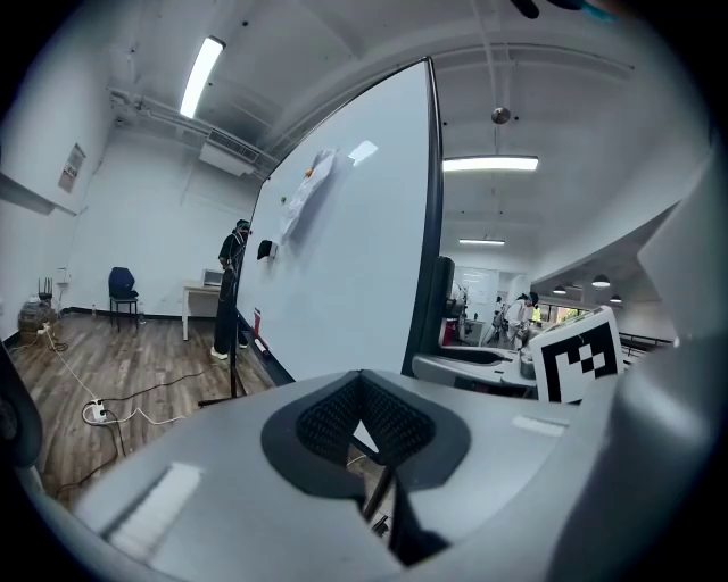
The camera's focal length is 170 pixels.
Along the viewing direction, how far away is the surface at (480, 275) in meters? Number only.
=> 4.50
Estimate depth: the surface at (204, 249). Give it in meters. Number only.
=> 2.34
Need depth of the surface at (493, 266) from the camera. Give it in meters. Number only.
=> 4.33
